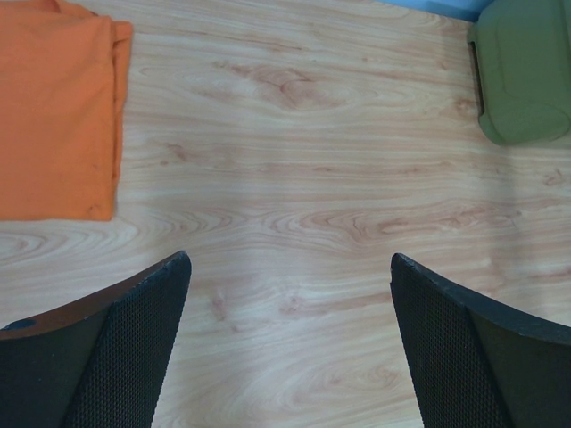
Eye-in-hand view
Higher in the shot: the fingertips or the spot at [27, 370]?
the fingertips
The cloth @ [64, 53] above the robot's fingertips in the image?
yes
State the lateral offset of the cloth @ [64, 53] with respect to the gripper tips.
21.5 cm to the left
